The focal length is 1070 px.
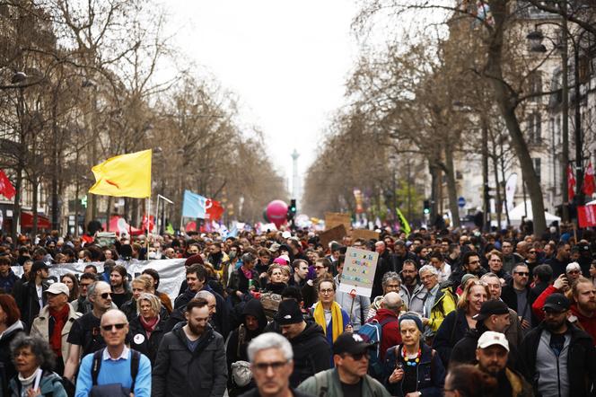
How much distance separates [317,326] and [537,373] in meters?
1.72

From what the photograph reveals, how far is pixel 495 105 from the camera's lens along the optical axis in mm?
46250

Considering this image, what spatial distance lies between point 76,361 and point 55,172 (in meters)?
22.3

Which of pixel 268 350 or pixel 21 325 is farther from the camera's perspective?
pixel 21 325

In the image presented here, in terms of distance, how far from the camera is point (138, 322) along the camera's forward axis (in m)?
9.33

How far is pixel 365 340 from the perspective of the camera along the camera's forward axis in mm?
7180

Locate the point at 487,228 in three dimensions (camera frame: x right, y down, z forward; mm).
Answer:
(8093, 1282, 45500)

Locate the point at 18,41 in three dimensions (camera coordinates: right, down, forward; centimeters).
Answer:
(-492, -276, 1880)

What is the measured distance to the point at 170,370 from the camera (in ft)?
26.3

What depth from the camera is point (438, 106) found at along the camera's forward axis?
4925 centimetres

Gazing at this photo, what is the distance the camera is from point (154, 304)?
9297 millimetres

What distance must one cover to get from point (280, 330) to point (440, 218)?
116ft

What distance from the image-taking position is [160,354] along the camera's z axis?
8.02 metres

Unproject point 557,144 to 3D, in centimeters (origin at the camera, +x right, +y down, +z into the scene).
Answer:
(1446, -302, 5941)

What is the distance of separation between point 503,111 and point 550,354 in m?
22.1

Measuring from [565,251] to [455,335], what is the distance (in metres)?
7.81

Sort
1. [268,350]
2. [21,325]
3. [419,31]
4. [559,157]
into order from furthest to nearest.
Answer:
[559,157], [419,31], [21,325], [268,350]

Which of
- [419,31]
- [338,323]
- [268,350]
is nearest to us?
[268,350]

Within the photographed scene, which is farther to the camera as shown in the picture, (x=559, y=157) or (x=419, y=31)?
(x=559, y=157)

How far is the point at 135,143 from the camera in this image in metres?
42.4

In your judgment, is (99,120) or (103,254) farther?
(99,120)

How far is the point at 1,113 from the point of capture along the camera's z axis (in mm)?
28969

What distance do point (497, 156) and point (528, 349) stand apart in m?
37.5
